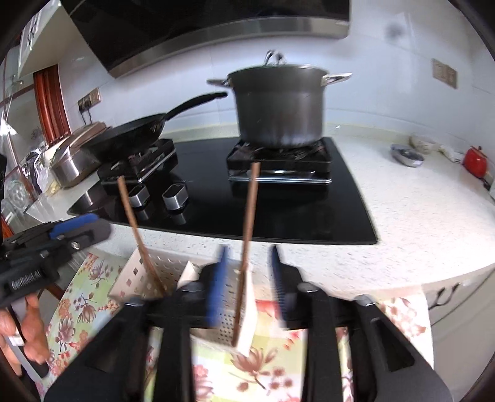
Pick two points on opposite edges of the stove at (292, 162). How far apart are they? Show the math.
Physical size ≈ 20.2 cm
Edge pixels: (226, 162), (331, 162)
Size in pixels = 331 − 226 = 105 px
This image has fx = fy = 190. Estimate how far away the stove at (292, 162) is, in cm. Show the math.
Distance from the camera = focal length × physical size / size in pixels = 190 × 20.2 / 105 = 36.6 cm
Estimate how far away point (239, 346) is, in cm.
15.4
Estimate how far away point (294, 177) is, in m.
0.36
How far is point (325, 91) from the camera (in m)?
0.54
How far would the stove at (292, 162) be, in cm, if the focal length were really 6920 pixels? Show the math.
Distance from the camera = focal length × physical size / size in pixels = 6920 × 20.2 / 105 = 1331.3 cm
